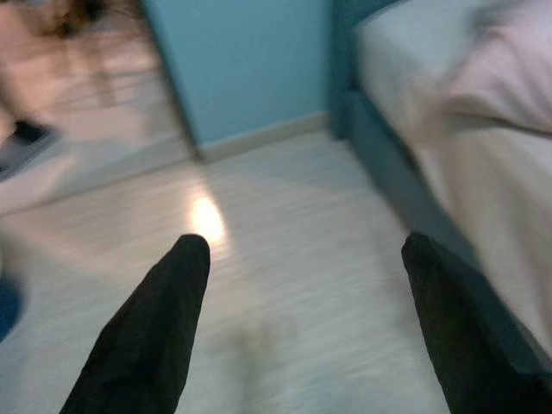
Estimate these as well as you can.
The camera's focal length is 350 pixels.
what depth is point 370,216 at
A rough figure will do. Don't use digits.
ninety-three centimetres

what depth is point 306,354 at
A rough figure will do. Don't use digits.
seventy-five centimetres

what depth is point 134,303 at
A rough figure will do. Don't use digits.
seven centimetres

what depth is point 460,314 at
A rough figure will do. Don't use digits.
seven centimetres

